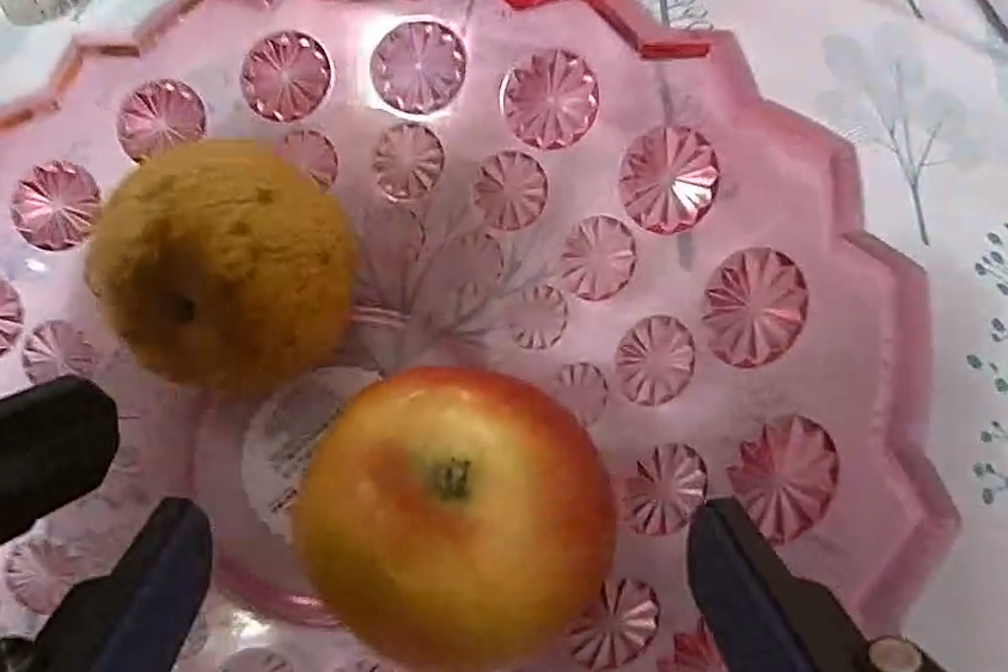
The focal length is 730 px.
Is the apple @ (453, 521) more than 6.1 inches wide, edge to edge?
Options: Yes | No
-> No
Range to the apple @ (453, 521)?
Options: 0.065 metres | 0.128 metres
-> 0.128 metres
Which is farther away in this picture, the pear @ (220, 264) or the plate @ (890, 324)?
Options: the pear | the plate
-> the pear
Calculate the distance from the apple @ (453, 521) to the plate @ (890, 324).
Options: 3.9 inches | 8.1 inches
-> 3.9 inches
